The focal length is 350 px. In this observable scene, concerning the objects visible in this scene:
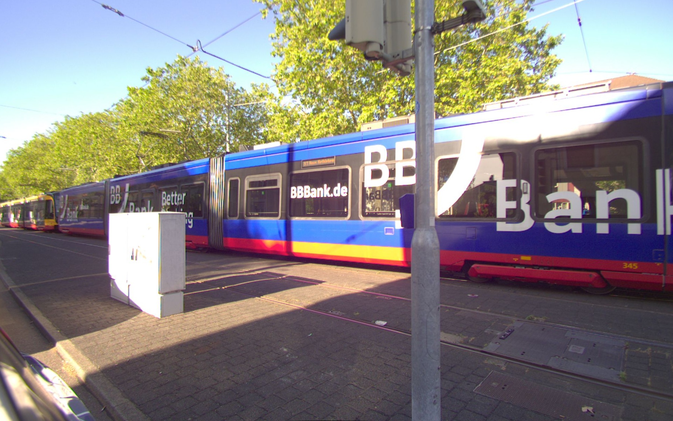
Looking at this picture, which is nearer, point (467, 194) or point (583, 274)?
point (583, 274)

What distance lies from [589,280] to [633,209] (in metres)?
1.22

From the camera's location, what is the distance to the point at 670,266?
197 inches

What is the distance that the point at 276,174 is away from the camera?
384 inches

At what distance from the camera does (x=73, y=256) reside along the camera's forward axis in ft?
41.3

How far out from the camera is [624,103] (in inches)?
210

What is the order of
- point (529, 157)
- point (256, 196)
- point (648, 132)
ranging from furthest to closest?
point (256, 196) → point (529, 157) → point (648, 132)

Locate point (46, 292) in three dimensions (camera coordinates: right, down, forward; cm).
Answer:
(-530, 149, 650)

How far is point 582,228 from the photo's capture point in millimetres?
5596

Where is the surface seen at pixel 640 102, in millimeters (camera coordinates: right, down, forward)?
(4638, -1561, 5245)

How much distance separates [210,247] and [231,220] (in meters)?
1.58

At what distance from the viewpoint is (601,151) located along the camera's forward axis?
7194 millimetres

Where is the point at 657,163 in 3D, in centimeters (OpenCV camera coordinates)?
(647, -88, 693)

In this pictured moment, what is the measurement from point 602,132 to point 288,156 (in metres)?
6.74

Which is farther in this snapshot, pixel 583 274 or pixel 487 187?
pixel 487 187

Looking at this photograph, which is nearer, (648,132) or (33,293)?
(648,132)

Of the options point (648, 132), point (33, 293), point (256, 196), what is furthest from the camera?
point (256, 196)

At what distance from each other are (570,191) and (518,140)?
46.5 inches

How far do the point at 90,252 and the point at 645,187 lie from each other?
1686 centimetres

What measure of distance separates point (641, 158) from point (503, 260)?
3701 millimetres

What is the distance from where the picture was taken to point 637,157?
7.03 meters

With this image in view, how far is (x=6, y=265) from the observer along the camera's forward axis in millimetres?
10603

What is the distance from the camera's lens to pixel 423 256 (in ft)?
23.6
